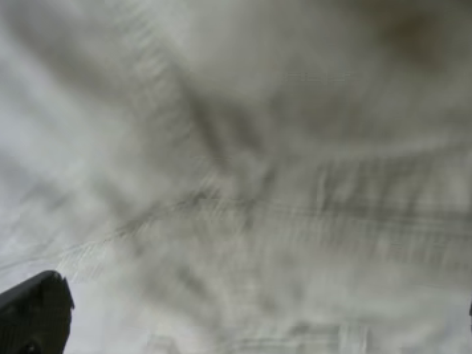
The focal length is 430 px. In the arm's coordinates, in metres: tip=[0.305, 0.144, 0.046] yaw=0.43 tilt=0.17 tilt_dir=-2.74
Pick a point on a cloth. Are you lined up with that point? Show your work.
Cloth: pixel (288, 112)
Going straight down, the gripper lands at: (298, 175)
Gap right in the image ≈ -0.004 m
Gap up in the image ≈ 0.022 m
Image right, in the arm's axes = (cos(yaw), sin(yaw)) = (cos(0.43), sin(0.43)) = (0.909, 0.417)
Image up, in the arm's axes = (-sin(yaw), cos(yaw)) = (-0.417, 0.909)
Move = gap right × image right + gap up × image up = -0.004 × (0.909, 0.417) + 0.022 × (-0.417, 0.909) = (-0.013, 0.018) m
New position = tip + move = (0.305, 0.144) + (-0.013, 0.018) = (0.292, 0.162) m
Distance to move = √((-0.013)² + 0.018²) = 0.022 m
Lined up (within 0.02 m)? 0.022 ≥ 0.02, so no
